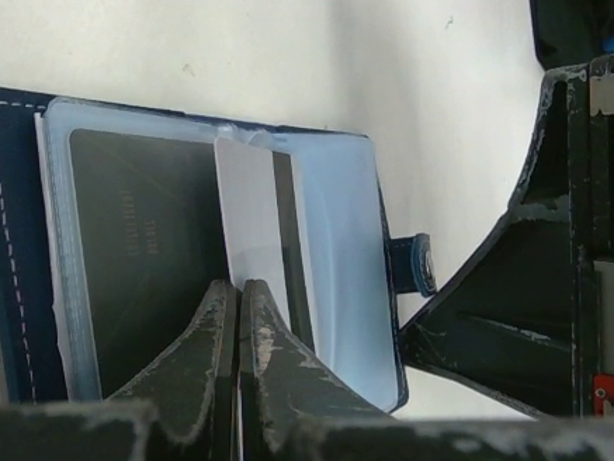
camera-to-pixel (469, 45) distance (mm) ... 379
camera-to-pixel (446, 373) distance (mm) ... 216
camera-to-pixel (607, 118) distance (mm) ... 157
